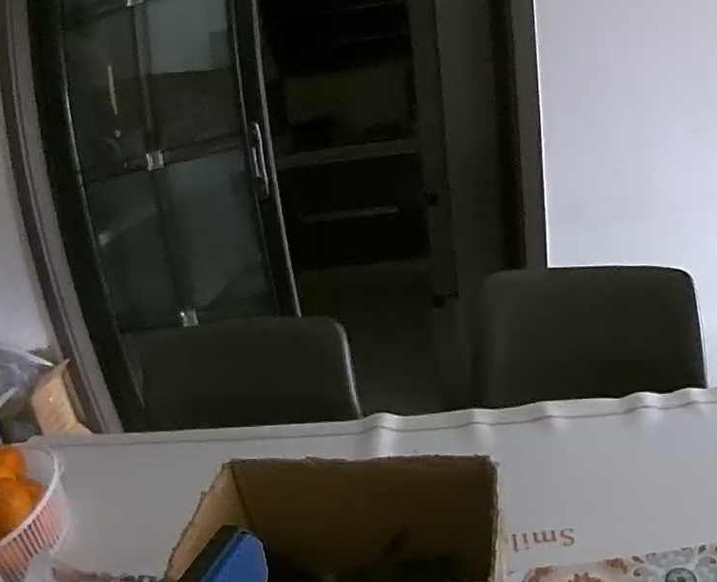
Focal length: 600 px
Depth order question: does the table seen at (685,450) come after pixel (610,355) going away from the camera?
Nope
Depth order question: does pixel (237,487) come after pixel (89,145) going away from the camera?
Nope
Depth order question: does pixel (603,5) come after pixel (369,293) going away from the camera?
Nope
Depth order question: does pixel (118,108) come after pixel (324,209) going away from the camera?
Nope
